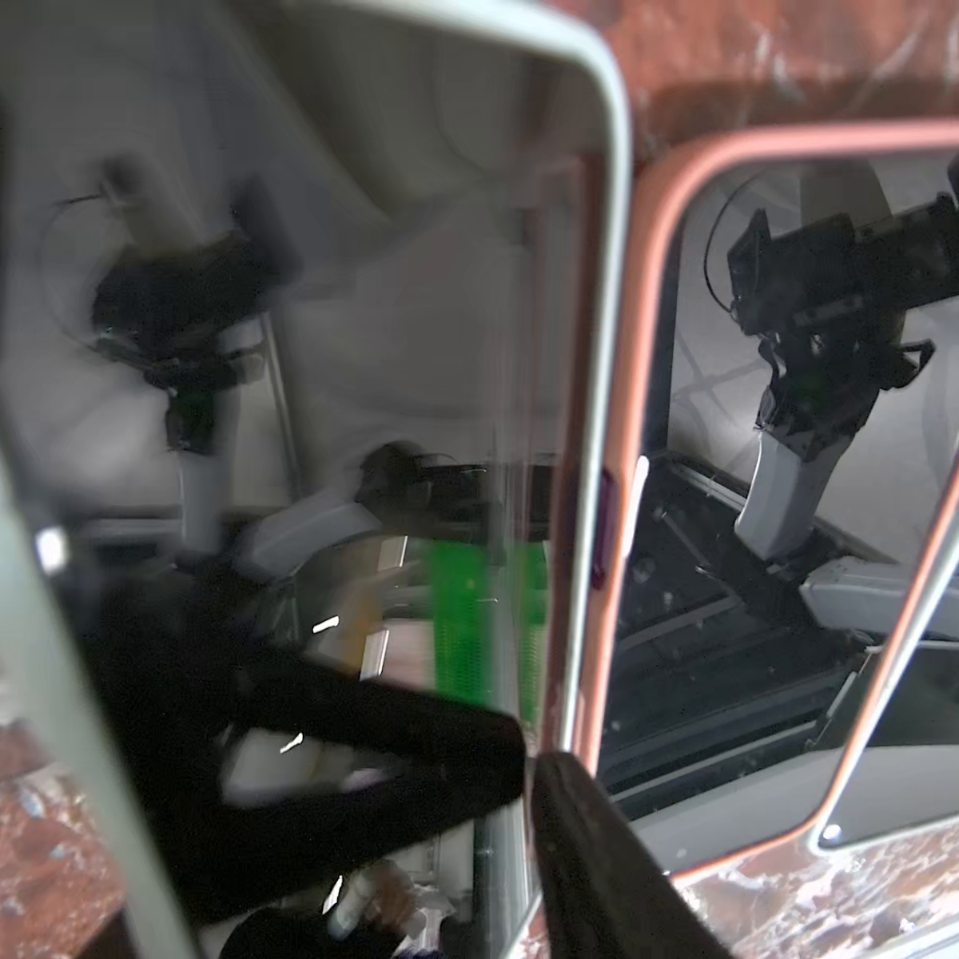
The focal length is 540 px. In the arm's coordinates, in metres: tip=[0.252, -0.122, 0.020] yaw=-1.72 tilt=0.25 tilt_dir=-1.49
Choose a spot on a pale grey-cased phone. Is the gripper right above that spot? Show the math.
Pale grey-cased phone: at (388, 292)
Going straight down, the gripper lands at: (390, 725)
Offset right in the picture ≈ 0.001 m
Offset up in the picture ≈ 0.076 m
Picture right, in the arm's axes = (cos(yaw), sin(yaw)) = (cos(-1.72), sin(-1.72)) = (-0.149, -0.989)
Picture up, in the arm's axes = (-sin(yaw), cos(yaw)) = (0.989, -0.149)
Move = offset right * picture right + offset up * picture up = 0.001 * (-0.149, -0.989) + 0.076 * (0.989, -0.149) = (0.075, -0.012) m
New position = tip + move = (0.252, -0.122) + (0.075, -0.012) = (0.327, -0.134) m
Length of the move = sqrt(0.075^2 + (-0.012)^2) = 0.076 m
Lined up (within 0.02 m)? 0.076 >= 0.02, so no
